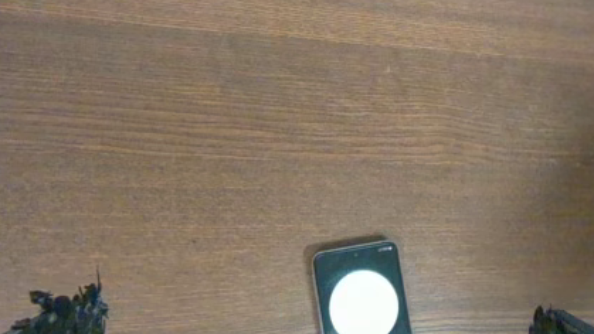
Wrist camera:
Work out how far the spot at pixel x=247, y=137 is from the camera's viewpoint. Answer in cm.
37.3 cm
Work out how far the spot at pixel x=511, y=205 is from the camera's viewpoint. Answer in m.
0.408 m
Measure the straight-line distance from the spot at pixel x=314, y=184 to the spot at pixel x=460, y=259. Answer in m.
0.143 m
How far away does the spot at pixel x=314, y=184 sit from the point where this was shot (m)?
0.377 m
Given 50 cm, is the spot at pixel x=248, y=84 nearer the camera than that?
Yep
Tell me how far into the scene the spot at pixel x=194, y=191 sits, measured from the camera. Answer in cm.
35.8 cm
